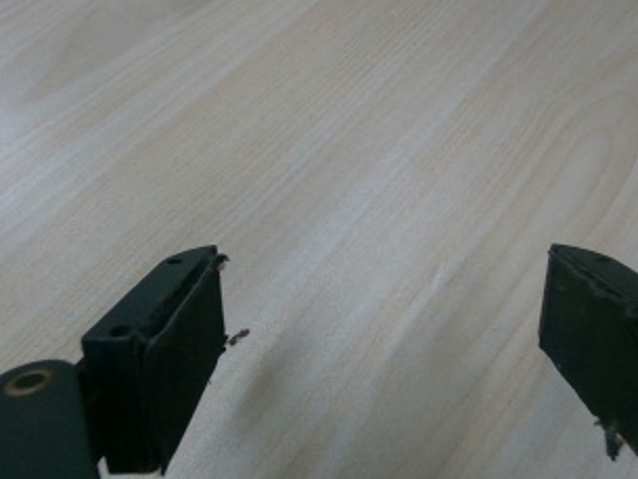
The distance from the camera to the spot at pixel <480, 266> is 12.2 centimeters.
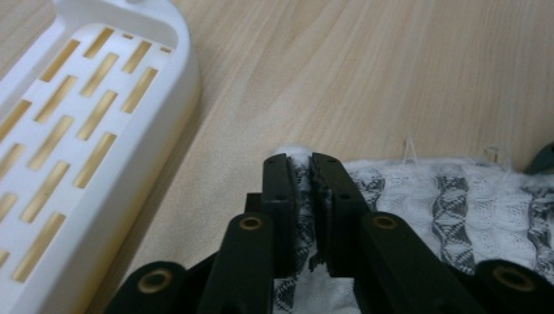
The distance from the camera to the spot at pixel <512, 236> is 9.2 centimeters.
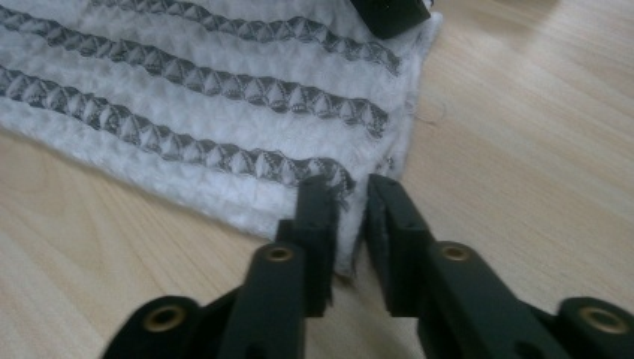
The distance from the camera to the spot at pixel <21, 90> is 14.1 centimeters.
